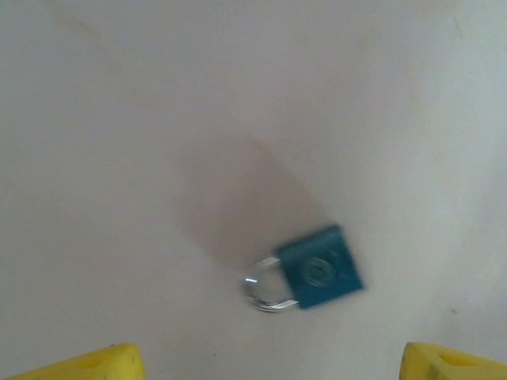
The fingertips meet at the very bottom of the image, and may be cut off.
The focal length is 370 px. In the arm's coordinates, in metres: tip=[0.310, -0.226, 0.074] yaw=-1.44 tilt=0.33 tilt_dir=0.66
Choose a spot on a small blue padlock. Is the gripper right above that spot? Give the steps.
Small blue padlock: pixel (317, 269)
Going straight down, the gripper lands at: (290, 304)
Gap right in the image ~ 0.009 m
Gap up in the image ~ 0.014 m
Image right, in the arm's axes = (cos(yaw), sin(yaw)) = (cos(-1.44), sin(-1.44)) = (0.130, -0.991)
Image up, in the arm's axes = (-sin(yaw), cos(yaw)) = (0.991, 0.130)
Move = gap right * image right + gap up * image up = 0.009 * (0.130, -0.991) + 0.014 * (0.991, 0.130) = (0.015, -0.007) m
Target = tip + move = (0.310, -0.226) + (0.015, -0.007) = (0.325, -0.233) m
Distance to move = sqrt(0.015**2 + (-0.007)**2) = 0.017 m
Lined up (within 0.02 m)? 0.017 < 0.02, so yes
